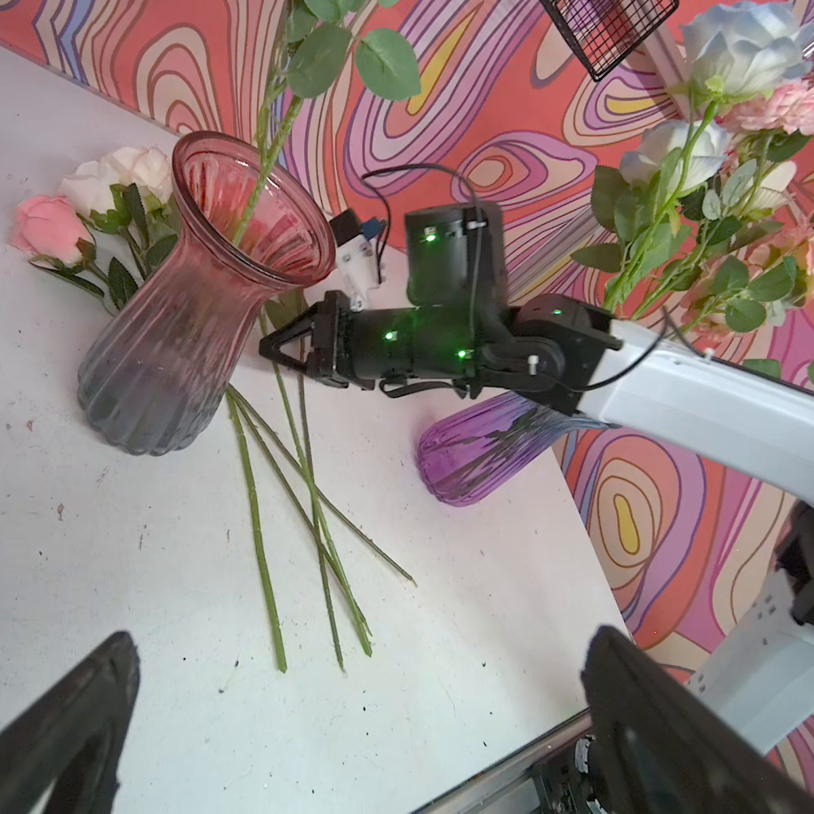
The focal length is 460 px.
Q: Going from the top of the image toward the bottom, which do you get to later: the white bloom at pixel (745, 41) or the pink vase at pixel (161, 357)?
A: The pink vase.
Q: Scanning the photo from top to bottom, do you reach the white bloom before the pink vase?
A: Yes.
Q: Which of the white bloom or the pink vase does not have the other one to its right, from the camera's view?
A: The white bloom.
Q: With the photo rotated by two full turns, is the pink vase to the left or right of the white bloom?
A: Left.
